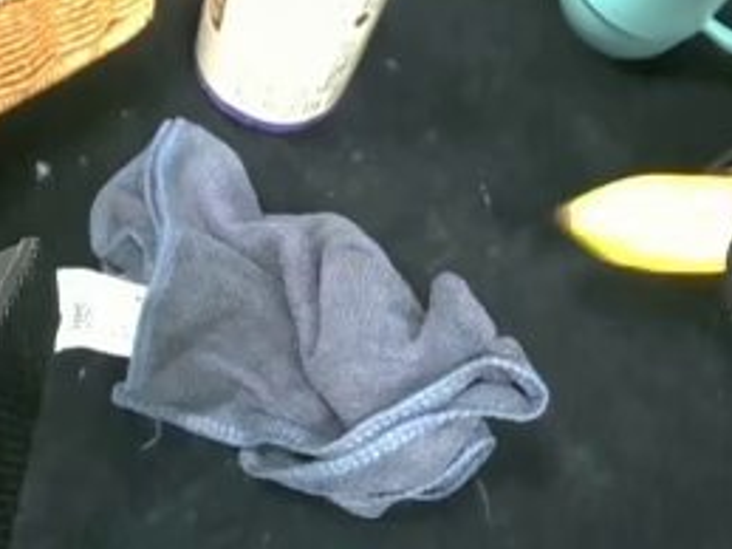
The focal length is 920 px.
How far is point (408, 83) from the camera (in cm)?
39.5
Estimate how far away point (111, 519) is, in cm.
29.2
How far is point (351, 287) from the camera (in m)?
0.284
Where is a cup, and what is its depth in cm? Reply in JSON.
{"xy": [631, 4], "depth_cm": 39.8}
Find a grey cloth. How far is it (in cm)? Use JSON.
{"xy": [298, 363], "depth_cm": 29.0}
